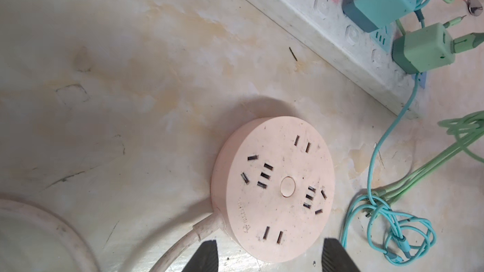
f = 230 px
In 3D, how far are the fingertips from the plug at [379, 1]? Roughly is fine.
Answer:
approximately 199 millimeters
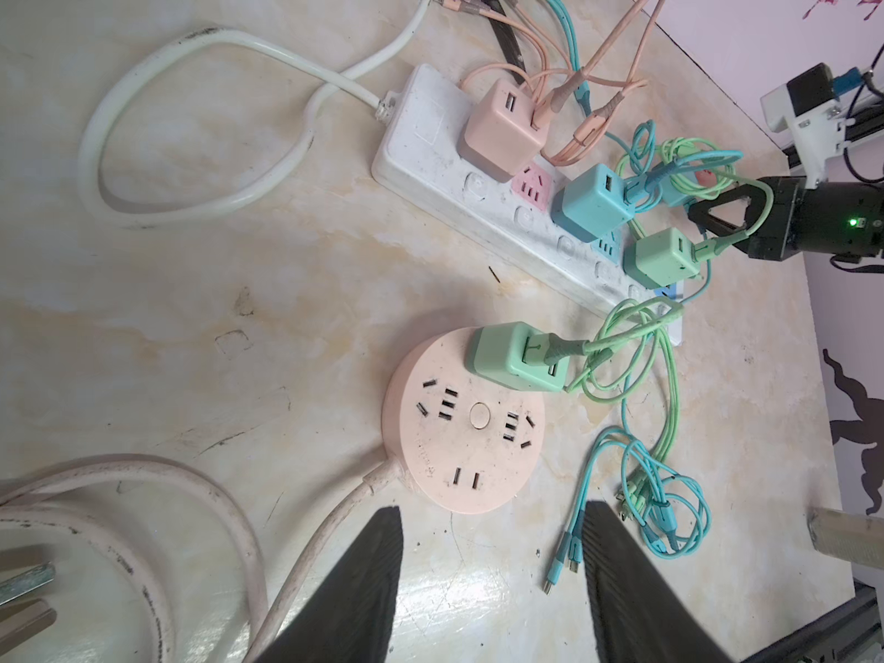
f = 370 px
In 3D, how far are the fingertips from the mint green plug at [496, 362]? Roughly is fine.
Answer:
approximately 101 millimeters
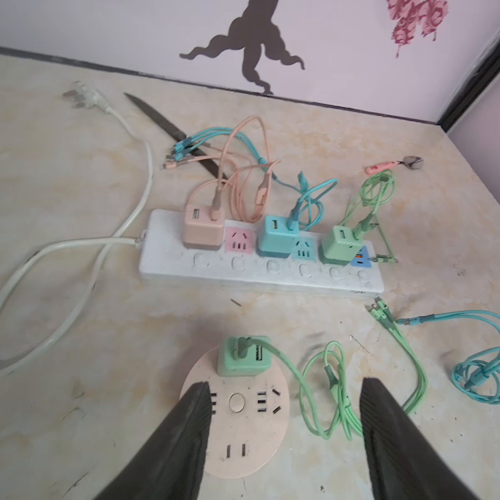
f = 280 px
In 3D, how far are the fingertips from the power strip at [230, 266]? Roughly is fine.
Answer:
approximately 230 millimeters
